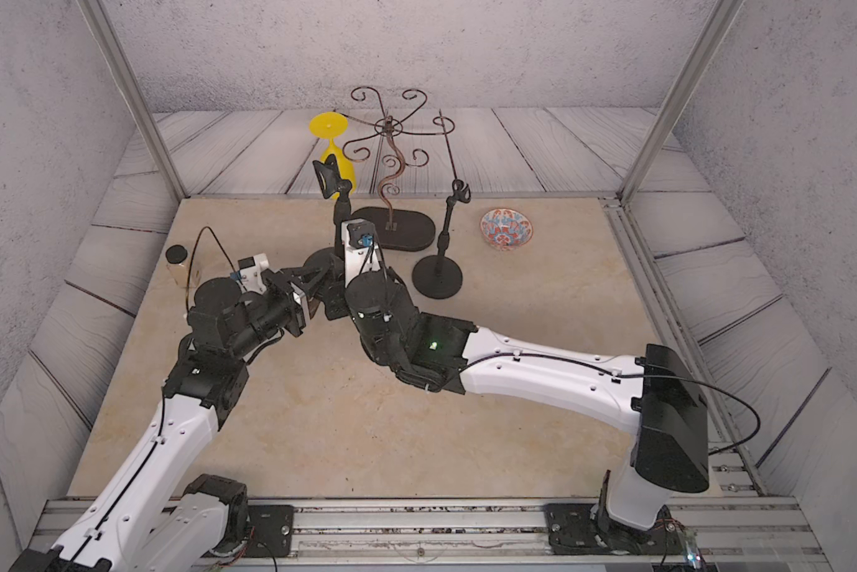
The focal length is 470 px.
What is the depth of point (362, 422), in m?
0.86
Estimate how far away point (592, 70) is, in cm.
101.1
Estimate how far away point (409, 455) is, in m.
0.82
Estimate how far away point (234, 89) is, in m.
1.05
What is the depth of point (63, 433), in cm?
81.9
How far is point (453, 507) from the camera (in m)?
0.77
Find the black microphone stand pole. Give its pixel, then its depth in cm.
(458, 188), 92.4 cm
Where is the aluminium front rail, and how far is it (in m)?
(326, 531), 0.757 m
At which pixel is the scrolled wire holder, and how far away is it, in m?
(390, 129), 0.920 m
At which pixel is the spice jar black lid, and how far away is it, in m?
(176, 253), 1.001 m
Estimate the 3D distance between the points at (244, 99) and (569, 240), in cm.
83.4
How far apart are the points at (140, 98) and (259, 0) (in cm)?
35.6
